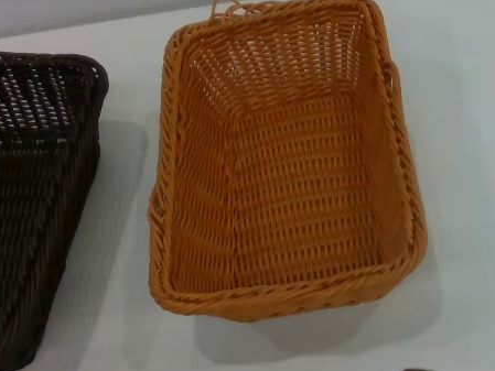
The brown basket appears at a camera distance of 0.607 m.
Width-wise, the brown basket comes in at 0.196 m.
